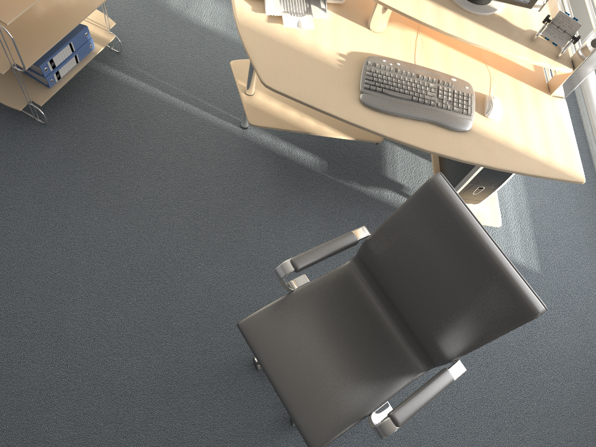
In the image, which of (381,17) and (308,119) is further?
(308,119)

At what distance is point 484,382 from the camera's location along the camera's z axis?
2376 mm

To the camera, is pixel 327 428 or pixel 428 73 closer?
pixel 327 428

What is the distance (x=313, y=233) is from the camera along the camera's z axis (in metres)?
2.54

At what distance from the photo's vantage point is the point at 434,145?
1.97 m

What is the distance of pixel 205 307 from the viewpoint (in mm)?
2284

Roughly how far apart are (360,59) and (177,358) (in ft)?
4.75

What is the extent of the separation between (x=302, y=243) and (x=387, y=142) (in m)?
0.81

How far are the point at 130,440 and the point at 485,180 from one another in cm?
187

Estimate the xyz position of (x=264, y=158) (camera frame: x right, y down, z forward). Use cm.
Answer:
(-17, -34, 267)

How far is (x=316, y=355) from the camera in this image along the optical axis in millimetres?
1732

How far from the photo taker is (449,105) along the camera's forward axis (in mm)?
2036

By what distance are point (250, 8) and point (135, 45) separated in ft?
3.32

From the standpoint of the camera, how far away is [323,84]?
199cm

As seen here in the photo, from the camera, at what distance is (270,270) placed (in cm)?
241

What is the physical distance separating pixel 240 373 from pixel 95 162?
4.00 ft

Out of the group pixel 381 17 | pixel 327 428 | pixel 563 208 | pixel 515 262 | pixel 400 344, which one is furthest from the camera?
pixel 563 208

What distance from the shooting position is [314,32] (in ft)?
6.88

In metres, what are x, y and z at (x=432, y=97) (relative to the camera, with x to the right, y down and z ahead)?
(0.53, -0.50, 2.04)

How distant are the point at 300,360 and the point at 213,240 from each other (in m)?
0.90

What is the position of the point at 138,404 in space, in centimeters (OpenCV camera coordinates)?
(-64, 72, 207)

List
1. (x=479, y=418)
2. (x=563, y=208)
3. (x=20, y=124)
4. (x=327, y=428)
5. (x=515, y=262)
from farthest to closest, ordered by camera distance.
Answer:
(x=563, y=208)
(x=515, y=262)
(x=20, y=124)
(x=479, y=418)
(x=327, y=428)

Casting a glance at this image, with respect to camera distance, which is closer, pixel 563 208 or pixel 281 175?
pixel 281 175
